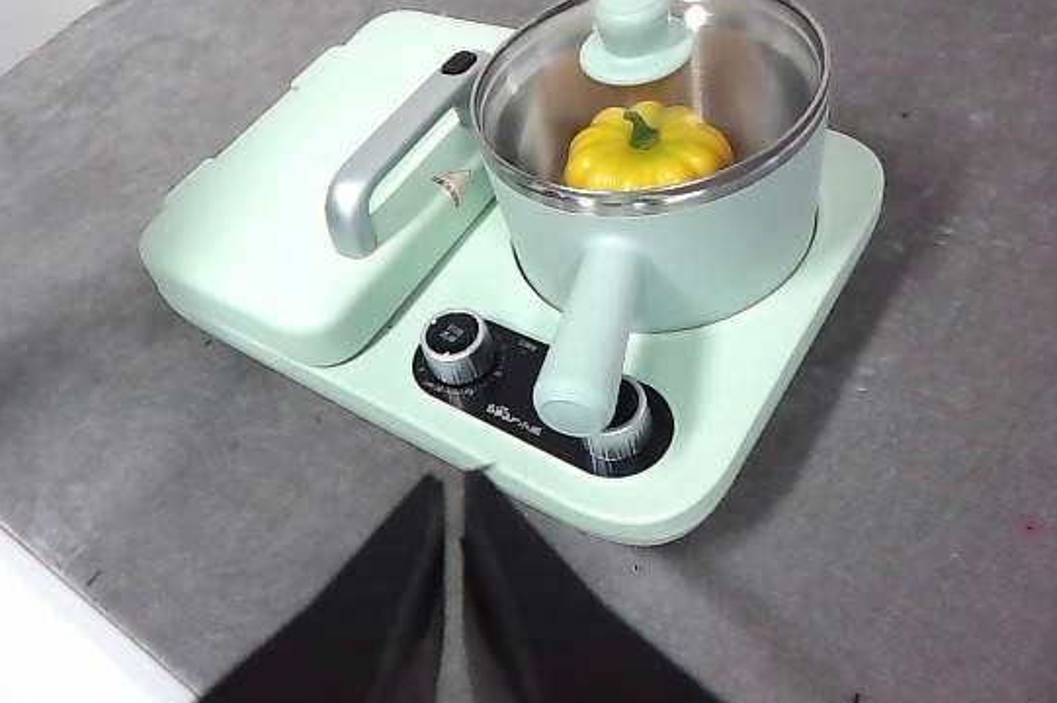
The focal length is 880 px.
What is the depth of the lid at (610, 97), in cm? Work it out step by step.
Actual span ~ 15.3 cm
Edges: (474, 112), (827, 75)
Apparent span = sqrt((827 - 474)**2 + (112 - 75)**2) = 355 px
Distance = focal length * actual span / apparent span = 880 * 15.3 / 355 = 37.9 cm
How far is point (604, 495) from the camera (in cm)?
36.7
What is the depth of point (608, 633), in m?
0.08
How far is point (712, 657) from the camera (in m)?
0.37
